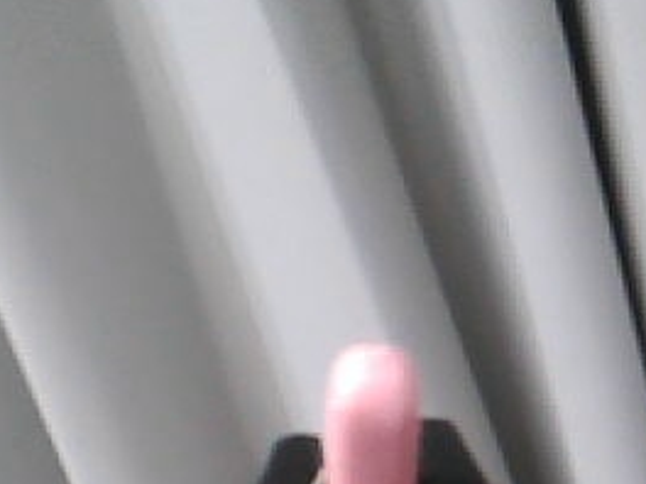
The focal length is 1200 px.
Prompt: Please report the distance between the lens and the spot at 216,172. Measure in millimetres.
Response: It's roughly 470mm from the lens.

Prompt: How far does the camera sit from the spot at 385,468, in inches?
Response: Depth: 3.8in.

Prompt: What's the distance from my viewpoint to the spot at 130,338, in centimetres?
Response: Its depth is about 50.1cm.

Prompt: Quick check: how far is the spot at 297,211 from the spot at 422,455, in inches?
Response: They're about 13.8in apart.

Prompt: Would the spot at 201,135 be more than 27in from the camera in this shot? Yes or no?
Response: No

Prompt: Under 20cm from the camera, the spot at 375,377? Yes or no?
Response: Yes

